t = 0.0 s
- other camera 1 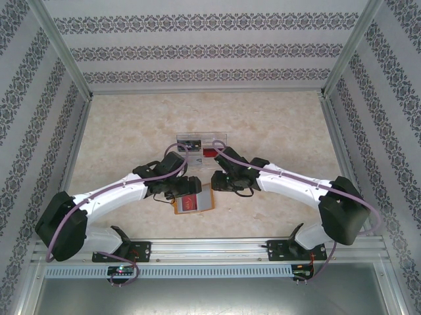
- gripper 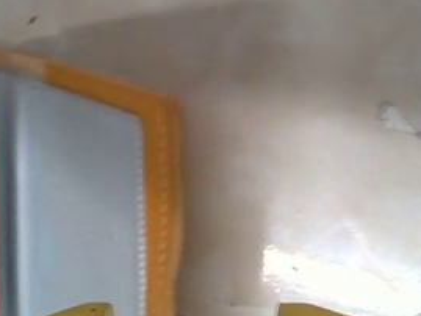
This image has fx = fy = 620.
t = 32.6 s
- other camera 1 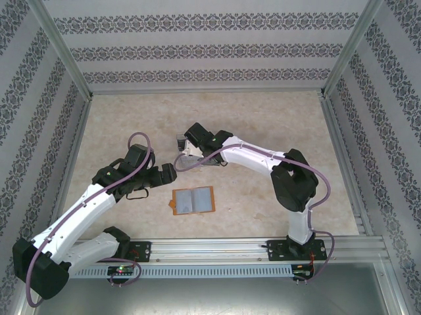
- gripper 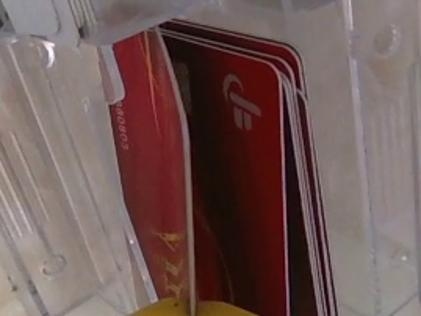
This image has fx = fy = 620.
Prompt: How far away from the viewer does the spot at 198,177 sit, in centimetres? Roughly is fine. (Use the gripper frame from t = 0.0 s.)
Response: 17 cm

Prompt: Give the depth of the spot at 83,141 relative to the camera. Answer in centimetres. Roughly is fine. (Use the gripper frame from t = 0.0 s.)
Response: 16 cm

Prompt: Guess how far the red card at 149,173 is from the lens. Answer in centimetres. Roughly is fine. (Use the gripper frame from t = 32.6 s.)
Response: 12 cm

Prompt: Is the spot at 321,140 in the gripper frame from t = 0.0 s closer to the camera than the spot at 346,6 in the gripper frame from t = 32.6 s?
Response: yes

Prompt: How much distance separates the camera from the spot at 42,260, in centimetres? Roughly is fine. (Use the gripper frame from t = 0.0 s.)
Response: 18 cm

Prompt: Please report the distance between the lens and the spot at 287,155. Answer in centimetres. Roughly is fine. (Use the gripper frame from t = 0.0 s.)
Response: 16 cm

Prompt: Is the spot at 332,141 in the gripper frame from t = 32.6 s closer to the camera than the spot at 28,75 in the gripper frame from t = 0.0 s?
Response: no

